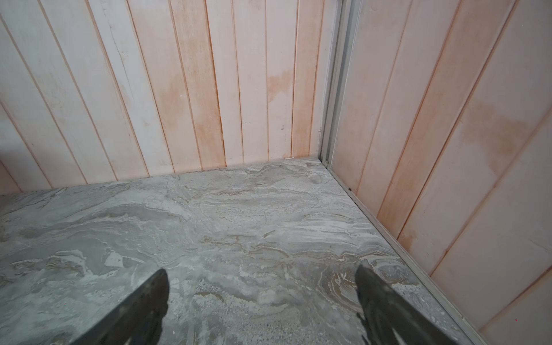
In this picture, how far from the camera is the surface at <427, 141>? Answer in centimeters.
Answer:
around 28.2 centimeters
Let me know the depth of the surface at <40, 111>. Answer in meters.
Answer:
around 0.398 meters
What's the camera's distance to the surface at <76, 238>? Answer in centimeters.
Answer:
around 32.5 centimeters
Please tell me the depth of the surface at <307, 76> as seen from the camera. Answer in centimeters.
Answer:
around 44.4 centimeters
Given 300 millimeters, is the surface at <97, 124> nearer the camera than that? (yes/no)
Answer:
no
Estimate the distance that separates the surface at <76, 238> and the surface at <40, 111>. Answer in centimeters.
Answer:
around 27.5 centimeters
